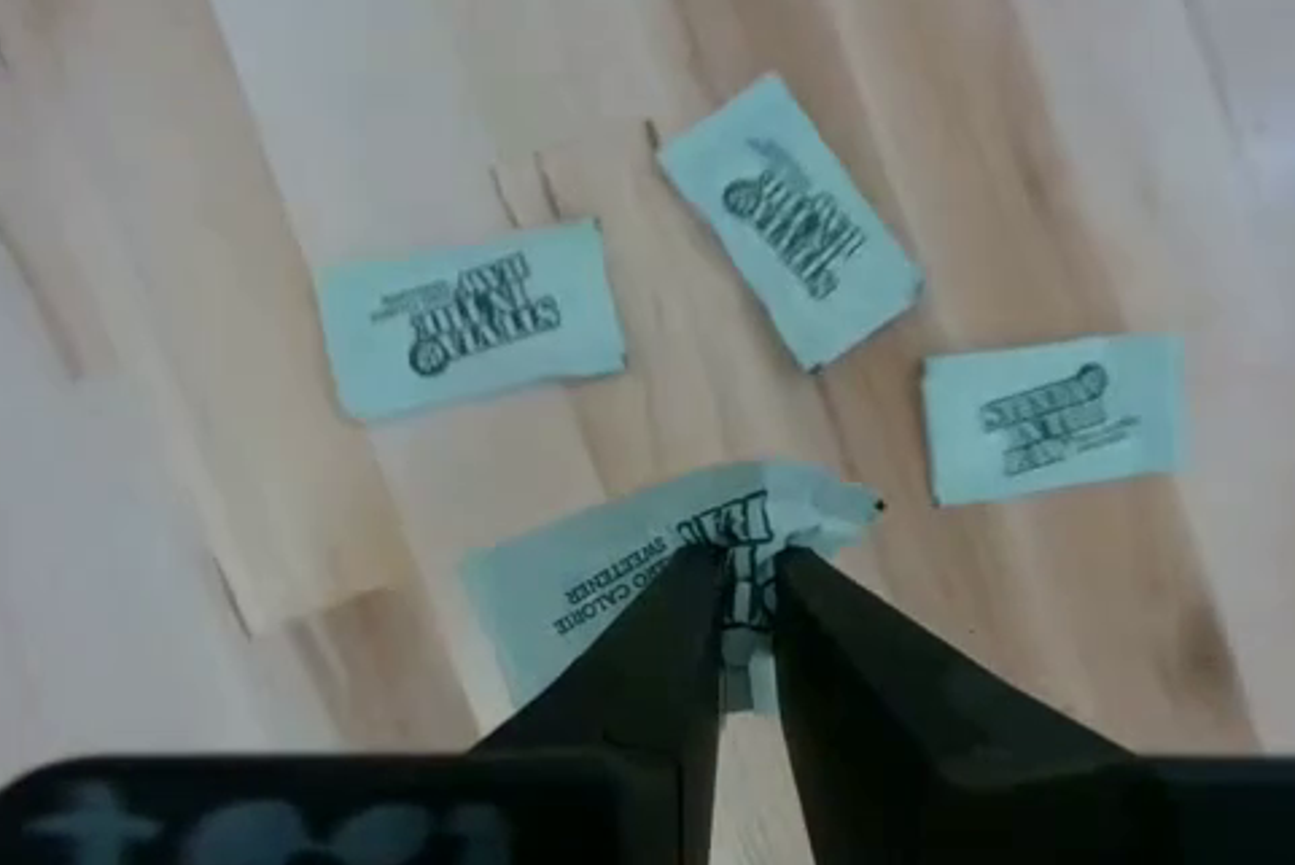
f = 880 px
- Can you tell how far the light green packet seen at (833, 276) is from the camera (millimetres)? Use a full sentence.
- The depth of the light green packet seen at (833, 276) is 200 mm.
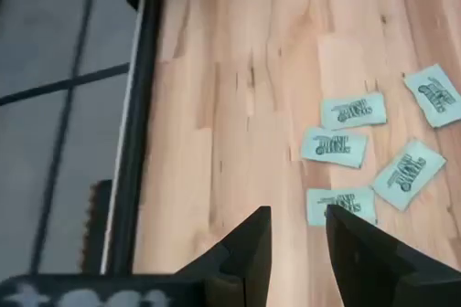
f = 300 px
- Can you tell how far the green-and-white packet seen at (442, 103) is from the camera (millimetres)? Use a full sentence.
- The depth of the green-and-white packet seen at (442, 103) is 271 mm.
